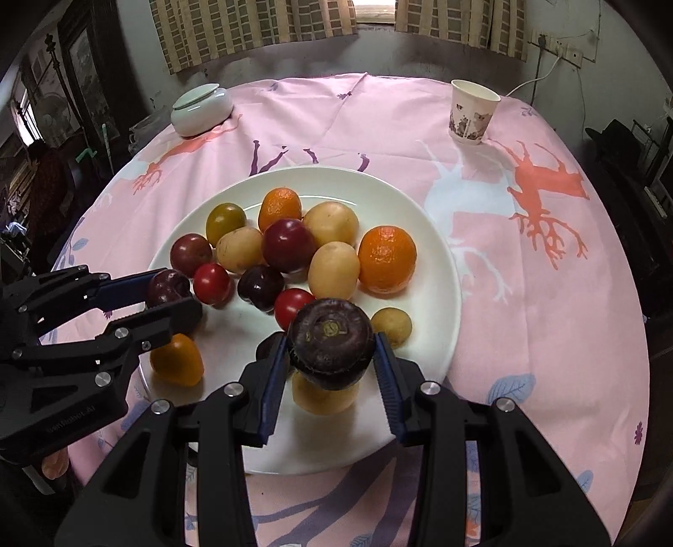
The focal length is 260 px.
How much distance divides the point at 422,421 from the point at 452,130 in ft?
1.224

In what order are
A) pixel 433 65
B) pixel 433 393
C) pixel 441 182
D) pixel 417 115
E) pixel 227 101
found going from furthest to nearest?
pixel 433 65 > pixel 227 101 > pixel 417 115 > pixel 441 182 > pixel 433 393

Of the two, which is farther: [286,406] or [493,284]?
[493,284]

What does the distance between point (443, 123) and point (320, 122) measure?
0.640ft

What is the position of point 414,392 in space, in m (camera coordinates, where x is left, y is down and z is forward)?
(-0.027, 0.039, 0.078)

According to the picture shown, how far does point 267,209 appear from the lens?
0.197m

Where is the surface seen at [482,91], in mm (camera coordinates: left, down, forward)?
(-212, -260, 250)

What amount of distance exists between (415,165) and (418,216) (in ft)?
0.398

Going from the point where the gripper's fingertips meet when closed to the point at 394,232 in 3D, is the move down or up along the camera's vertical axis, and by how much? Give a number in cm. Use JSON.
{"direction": "up", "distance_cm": 6.4}

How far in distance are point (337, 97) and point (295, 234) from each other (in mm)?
382

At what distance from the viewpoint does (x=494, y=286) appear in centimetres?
18.4

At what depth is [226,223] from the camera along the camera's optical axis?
20.2cm

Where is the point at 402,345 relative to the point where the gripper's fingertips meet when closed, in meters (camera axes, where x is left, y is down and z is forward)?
(-0.046, 0.011, 0.036)

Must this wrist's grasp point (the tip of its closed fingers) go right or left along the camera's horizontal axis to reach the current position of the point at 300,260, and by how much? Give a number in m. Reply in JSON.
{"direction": "left", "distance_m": 0.023}

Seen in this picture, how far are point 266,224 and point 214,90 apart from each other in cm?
42.1

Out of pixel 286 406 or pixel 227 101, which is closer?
pixel 286 406

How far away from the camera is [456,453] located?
49mm

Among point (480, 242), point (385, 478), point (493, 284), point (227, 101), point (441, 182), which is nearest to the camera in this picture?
point (385, 478)

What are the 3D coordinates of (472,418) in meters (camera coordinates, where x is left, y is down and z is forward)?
(-0.045, 0.046, 0.065)

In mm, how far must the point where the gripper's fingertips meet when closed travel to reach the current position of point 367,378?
47

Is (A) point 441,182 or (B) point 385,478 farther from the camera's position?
(A) point 441,182

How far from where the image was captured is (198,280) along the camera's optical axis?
18.3 cm

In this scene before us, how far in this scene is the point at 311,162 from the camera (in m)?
0.294

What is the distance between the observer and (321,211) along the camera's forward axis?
0.196m

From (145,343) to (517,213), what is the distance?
317 millimetres

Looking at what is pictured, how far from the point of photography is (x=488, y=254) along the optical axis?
0.199 m

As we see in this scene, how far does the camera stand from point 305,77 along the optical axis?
0.867 meters
